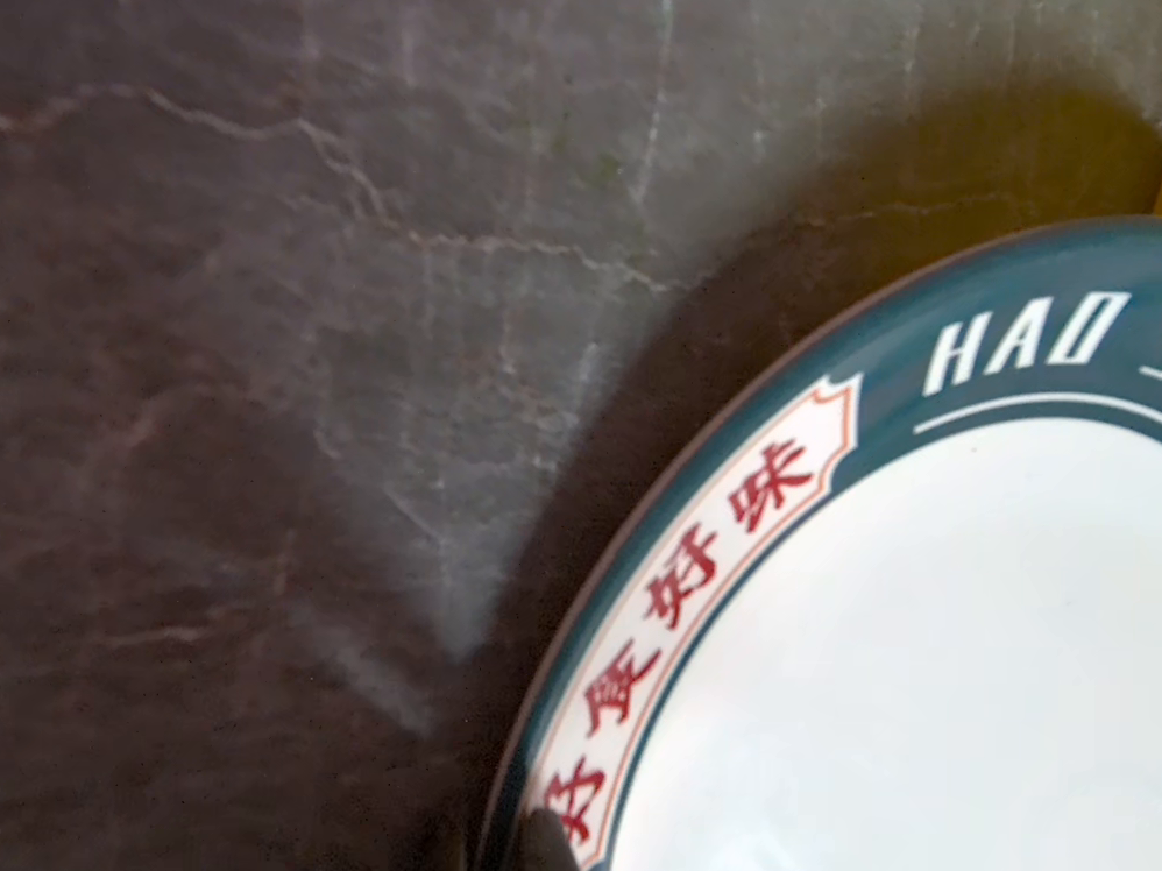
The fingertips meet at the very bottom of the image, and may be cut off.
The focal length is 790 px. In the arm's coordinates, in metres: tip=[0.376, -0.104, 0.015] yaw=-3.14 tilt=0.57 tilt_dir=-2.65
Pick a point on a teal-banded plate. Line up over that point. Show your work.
Teal-banded plate: pixel (1000, 746)
Going straight down, the gripper lands at: (492, 853)
Error right in the image ≈ 0.087 m
Error up in the image ≈ -0.007 m, after correcting for the viewing angle (in raw pixels, the point is above the landing spot)
Image right, in the arm's axes = (cos(yaw), sin(yaw)) = (cos(-3.14), sin(-3.14)) = (-1.000, -0.002)
Image up, in the arm's axes = (-sin(yaw), cos(yaw)) = (0.002, -1.000)
Move = error right × image right + error up × image up = 0.087 × (-1.000, -0.002) + (-0.007) × (0.002, -1.000) = (-0.087, 0.007) m
Goal = tip + move = (0.376, -0.104) + (-0.087, 0.007) = (0.289, -0.097) m
Length of the move = √((-0.087)² + 0.007²) = 0.087 m
Lined up to begin with (within 0.02 m)? 0.087 ≥ 0.02, so no
